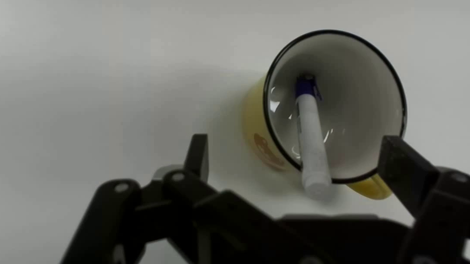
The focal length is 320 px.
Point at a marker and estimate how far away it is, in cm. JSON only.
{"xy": [315, 173], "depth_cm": 16.0}
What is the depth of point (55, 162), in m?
0.234
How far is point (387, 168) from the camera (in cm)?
15.1
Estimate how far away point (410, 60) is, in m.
0.307
